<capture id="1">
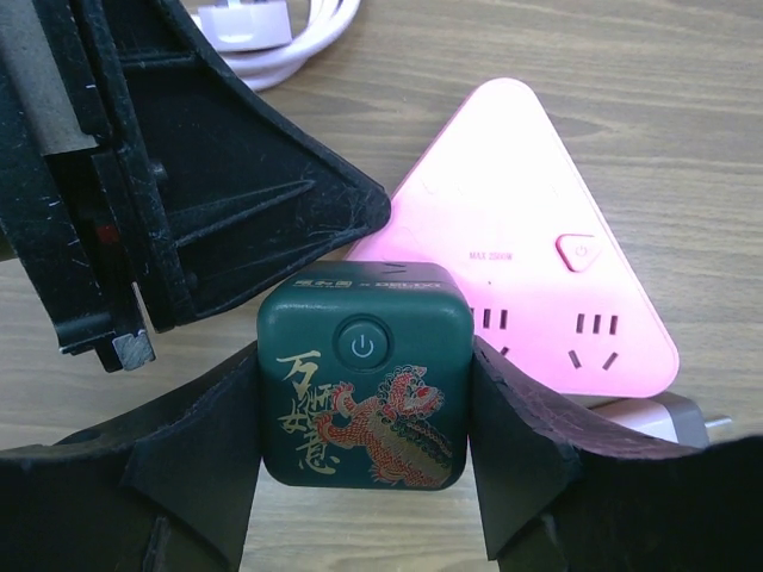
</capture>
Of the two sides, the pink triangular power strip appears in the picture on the right.
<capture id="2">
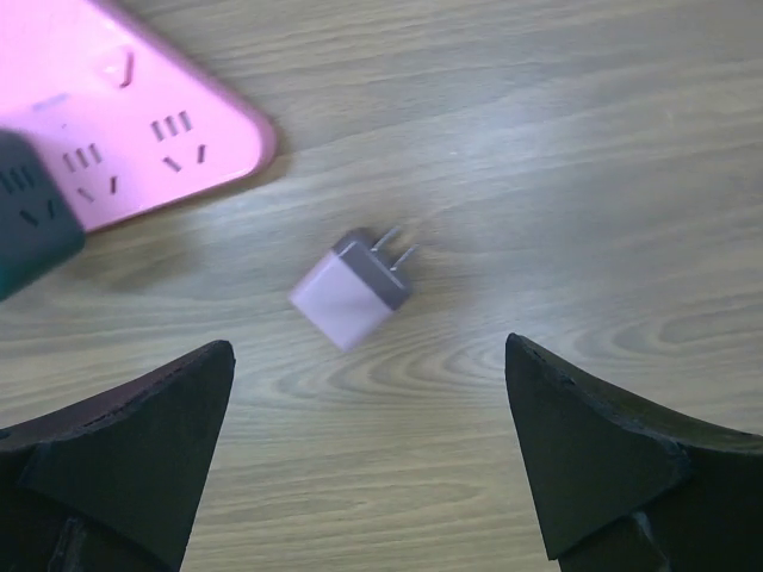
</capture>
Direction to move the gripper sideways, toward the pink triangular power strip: left.
